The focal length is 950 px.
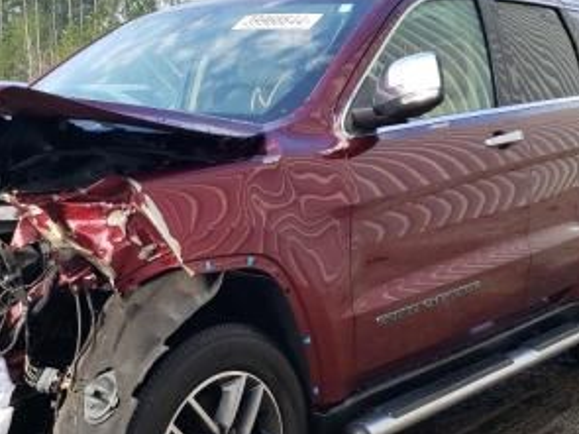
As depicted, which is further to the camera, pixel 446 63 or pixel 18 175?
pixel 446 63

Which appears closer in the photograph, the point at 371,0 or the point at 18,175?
the point at 18,175

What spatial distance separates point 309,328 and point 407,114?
76 centimetres

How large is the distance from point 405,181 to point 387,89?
400mm

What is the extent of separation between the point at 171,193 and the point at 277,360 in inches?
25.8

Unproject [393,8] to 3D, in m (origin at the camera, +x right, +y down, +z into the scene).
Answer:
(0.37, -0.75, 3.57)

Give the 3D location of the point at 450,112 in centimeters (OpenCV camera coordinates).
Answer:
(61, -39, 373)

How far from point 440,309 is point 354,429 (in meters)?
0.65

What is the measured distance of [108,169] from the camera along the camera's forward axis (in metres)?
2.69

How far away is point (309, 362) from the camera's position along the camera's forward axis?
3071 millimetres

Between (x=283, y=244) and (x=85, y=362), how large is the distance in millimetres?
745

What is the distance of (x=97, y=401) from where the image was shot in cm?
245

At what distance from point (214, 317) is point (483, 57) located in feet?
5.96

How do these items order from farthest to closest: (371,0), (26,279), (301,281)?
1. (371,0)
2. (301,281)
3. (26,279)

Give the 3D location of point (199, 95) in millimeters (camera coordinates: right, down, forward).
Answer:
(-330, -439, 3473)

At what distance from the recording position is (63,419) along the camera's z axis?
2.44 meters

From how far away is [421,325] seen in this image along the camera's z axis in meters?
3.51

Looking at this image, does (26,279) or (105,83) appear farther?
(105,83)

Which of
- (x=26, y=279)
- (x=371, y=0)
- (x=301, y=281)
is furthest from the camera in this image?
(x=371, y=0)

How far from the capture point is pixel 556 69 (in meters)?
4.53

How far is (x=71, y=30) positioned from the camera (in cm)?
4982

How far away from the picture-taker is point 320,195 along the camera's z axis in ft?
10.0

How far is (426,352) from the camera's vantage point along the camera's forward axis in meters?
3.62
